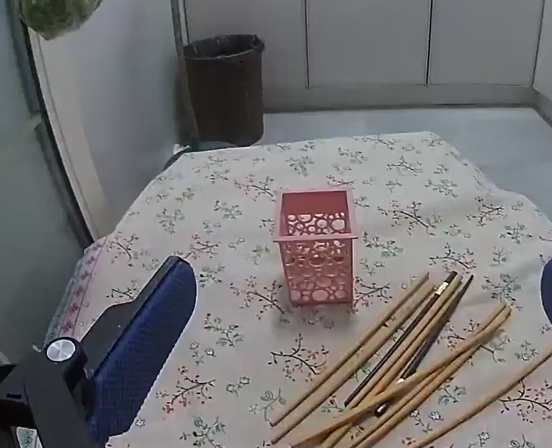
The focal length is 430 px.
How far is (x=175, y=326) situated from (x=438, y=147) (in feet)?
2.09

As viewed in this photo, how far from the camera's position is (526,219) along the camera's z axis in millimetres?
499

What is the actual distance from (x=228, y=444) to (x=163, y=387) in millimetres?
88

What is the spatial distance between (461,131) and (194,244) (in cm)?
102.6

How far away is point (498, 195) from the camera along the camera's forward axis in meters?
0.54

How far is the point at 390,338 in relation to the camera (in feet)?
1.32

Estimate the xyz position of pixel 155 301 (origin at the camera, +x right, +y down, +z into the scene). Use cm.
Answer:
(-3.1, 2.0, 10.3)

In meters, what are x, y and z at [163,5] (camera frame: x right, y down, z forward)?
(-0.352, -0.599, 1.077)

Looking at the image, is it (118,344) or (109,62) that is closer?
(118,344)

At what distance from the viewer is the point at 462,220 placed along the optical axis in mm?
518

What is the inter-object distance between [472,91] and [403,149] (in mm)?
873

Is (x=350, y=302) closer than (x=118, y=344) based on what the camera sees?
No

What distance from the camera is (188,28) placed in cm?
128.6

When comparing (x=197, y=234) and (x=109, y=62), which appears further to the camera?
(x=109, y=62)

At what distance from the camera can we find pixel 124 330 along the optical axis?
92 millimetres

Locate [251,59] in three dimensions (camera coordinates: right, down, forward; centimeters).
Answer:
(-7.9, -44.8, 111.8)

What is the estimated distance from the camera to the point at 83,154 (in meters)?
0.58

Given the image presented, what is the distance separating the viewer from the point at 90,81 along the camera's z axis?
0.77 metres

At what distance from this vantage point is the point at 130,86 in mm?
946

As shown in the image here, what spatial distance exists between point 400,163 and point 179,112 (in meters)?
0.85

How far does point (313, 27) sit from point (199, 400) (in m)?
1.18

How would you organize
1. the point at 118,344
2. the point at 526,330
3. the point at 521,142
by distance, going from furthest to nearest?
the point at 521,142
the point at 526,330
the point at 118,344

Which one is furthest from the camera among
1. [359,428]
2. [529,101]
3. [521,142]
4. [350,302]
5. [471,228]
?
[529,101]
